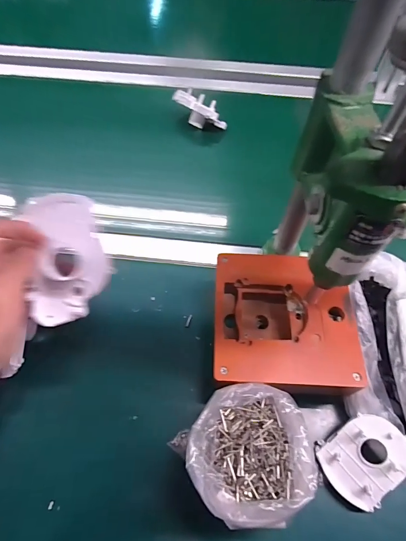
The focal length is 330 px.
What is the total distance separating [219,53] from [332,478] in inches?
64.72

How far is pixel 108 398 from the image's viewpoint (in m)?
0.384

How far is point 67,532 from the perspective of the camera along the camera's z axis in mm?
321

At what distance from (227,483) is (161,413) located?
0.128 metres

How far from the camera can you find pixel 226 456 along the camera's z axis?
0.287 m

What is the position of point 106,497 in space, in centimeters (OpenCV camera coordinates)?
(-9.8, 23.2, 34.1)

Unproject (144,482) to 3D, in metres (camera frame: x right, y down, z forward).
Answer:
(-0.061, 0.223, 0.351)

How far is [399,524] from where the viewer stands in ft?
1.094

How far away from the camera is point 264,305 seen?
40.5cm

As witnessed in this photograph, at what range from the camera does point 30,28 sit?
3.552ft

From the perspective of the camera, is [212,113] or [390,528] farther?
[212,113]

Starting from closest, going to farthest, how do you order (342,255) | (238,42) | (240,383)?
1. (342,255)
2. (240,383)
3. (238,42)

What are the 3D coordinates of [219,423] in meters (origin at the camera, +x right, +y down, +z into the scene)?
(0.015, 0.138, 0.301)

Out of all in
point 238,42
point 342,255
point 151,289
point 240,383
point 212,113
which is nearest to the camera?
point 342,255

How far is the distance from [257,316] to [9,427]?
0.971ft

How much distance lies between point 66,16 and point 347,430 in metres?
1.389

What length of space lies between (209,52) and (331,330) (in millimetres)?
1541

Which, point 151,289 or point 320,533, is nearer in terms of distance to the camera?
point 320,533

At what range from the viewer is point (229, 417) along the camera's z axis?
30.7 cm

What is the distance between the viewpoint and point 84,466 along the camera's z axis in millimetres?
351

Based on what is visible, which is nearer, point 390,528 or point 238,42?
point 390,528

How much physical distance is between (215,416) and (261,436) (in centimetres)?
4.5

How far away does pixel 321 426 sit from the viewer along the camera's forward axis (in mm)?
371
